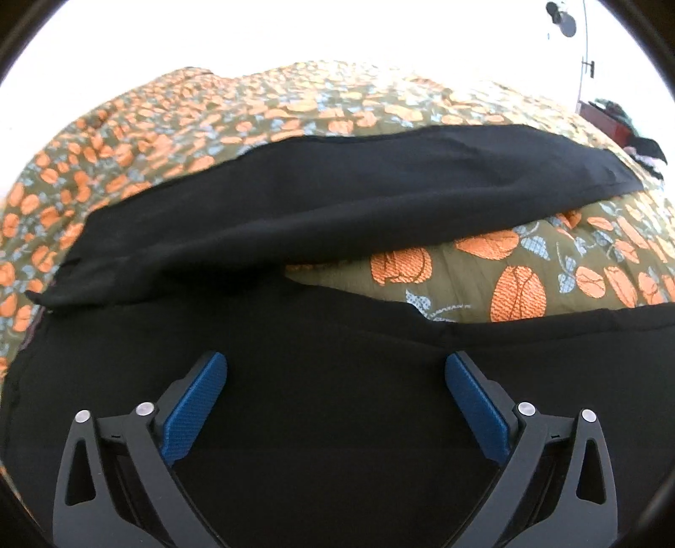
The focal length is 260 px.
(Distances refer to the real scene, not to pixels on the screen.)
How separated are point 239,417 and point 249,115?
18.67 inches

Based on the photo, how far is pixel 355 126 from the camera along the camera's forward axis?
27.2 cm

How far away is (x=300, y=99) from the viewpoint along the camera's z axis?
42.4 cm

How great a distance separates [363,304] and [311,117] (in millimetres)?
314

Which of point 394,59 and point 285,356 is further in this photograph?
point 394,59

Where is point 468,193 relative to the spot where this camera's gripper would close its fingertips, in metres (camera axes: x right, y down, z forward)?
(0.082, -0.087, 0.008)

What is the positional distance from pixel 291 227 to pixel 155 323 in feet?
0.298

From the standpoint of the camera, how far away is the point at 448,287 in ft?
0.369

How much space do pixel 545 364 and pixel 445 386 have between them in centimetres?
4.9

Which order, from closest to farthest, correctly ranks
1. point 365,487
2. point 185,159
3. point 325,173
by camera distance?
1. point 365,487
2. point 325,173
3. point 185,159

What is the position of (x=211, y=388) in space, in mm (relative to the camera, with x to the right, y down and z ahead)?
(-48, 42, 87)

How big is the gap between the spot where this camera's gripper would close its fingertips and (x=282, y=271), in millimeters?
47

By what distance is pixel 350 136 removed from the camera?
0.792 feet

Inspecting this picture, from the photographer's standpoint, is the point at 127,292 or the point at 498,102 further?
the point at 498,102

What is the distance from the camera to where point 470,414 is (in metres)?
0.074

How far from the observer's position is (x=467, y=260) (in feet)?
0.383

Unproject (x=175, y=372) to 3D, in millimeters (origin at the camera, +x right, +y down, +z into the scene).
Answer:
(-73, 43, 98)

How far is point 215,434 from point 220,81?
1426 mm

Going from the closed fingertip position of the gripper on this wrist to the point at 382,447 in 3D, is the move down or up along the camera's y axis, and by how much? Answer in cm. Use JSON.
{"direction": "down", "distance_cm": 2.7}

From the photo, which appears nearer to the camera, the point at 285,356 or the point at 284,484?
the point at 284,484

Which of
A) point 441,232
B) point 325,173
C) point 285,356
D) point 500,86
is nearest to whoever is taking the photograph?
point 285,356

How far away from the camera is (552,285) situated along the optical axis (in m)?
0.097

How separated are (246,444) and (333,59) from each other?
157.2 cm

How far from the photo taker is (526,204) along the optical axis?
0.133m

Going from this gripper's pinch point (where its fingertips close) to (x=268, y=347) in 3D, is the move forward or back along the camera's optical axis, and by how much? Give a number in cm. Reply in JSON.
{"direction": "back", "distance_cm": 2.3}

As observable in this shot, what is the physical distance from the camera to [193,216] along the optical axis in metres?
0.176

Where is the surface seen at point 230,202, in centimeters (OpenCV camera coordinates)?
(-8.0, -5.8, 18.1)
